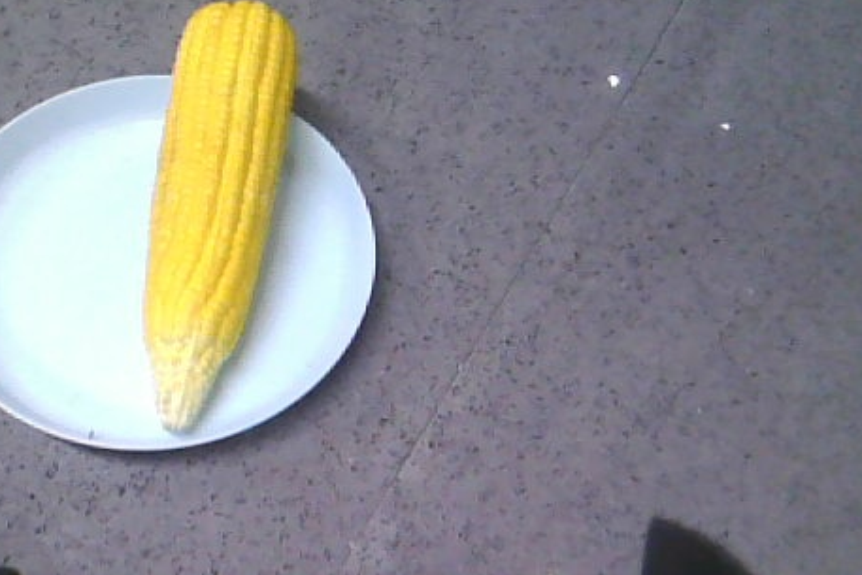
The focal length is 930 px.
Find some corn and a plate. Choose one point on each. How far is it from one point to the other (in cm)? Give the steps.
Corn: at (236, 55), depth ≈ 38.1 cm
Plate: at (40, 227), depth ≈ 41.3 cm
Gap in the image plane ≈ 11.1 cm
Depth gap = 41.3 - 38.1 = 3.2 cm
Straight-line distance = √(gap in the image plane² + depth gap²) = √(11.1² + 3.2²) = 11.6 cm
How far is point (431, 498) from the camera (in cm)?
37.3
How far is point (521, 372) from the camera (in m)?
0.400
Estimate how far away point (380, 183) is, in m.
0.438
